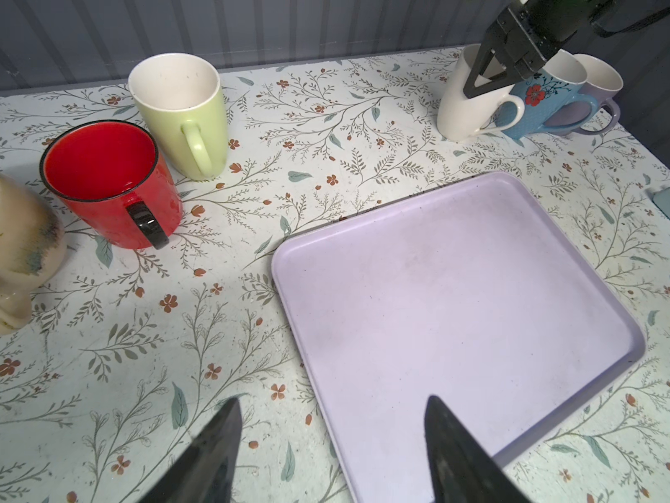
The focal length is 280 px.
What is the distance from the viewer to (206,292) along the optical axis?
29.1 centimetres

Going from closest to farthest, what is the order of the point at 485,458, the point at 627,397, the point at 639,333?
the point at 485,458 < the point at 627,397 < the point at 639,333

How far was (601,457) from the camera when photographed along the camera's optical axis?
0.279 m

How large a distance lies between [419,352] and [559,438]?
15.4cm

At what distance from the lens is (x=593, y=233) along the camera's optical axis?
41.2 cm

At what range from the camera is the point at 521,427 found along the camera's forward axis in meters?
0.277

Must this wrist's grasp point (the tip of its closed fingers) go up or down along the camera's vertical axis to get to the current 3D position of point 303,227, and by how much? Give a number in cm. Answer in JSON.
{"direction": "up", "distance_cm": 7.8}

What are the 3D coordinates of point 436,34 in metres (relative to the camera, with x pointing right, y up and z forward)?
(0.211, 0.421, 0.588)

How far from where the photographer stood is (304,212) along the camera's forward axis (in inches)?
13.90

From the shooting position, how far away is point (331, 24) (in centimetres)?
49.2

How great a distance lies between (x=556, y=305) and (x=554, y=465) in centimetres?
16.0

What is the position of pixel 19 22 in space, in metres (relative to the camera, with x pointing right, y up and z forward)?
(-0.392, 0.266, 0.347)

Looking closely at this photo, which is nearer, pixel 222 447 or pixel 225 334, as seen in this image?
pixel 222 447

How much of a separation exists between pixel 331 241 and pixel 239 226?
0.361ft

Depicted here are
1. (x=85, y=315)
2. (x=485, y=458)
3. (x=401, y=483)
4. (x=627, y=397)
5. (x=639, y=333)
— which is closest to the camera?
(x=485, y=458)

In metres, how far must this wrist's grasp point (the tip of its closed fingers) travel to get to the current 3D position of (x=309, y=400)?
0.186

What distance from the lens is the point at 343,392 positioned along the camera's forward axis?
266mm

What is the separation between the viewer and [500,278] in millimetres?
350

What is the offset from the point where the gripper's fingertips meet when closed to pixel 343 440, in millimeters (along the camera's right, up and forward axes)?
(9, -105, 155)

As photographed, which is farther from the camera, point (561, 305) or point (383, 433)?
point (561, 305)

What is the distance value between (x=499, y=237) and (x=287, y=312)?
0.293 metres

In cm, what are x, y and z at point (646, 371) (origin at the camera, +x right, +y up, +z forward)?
(35.8, -12.9, 32.7)

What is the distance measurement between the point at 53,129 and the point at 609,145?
867 mm

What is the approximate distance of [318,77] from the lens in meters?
0.475

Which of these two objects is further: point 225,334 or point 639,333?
point 639,333

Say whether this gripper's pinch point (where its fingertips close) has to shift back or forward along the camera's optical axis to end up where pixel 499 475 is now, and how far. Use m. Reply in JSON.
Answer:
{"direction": "back", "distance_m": 0.030}

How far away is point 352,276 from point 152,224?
19.9 cm
